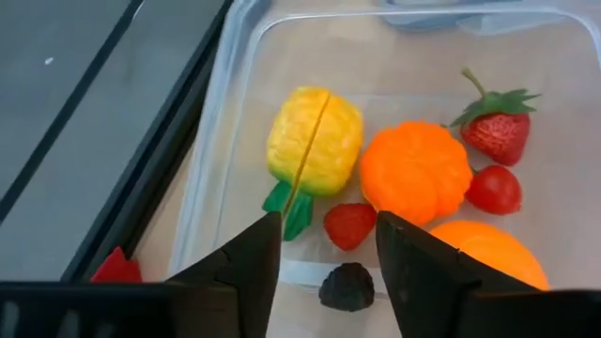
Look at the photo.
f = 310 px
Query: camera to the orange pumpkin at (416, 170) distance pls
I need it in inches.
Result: The depth is 5.3 inches.
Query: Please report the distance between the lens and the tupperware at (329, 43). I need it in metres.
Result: It's roughly 0.209 metres from the lens.
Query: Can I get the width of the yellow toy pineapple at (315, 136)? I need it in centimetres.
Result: Approximately 4.1 centimetres.
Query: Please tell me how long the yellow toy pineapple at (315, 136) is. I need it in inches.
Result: Roughly 2.6 inches.
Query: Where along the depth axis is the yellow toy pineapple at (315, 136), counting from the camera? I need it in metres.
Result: Depth: 0.141 metres.
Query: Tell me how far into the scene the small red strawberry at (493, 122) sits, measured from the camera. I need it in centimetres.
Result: That's 14.6 centimetres.
